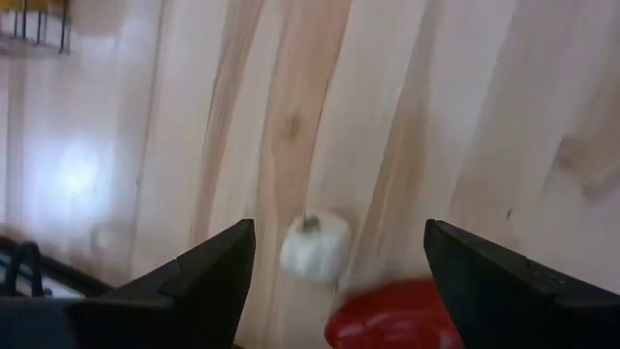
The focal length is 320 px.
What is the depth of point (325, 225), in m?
0.185
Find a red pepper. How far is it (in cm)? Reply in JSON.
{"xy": [392, 315], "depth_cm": 18.4}
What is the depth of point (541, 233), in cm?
17.8
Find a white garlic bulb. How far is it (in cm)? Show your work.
Location: (315, 246)
Opposite edges: (287, 233), (348, 258)
Size in the image = sqrt((348 - 287)^2 + (258 - 233)^2) = 66 px
Physical size ≈ 3.9 cm
Depth = focal length * physical size / size in the image = 320 * 3.9 / 66 = 18.9 cm
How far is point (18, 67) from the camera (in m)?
0.283
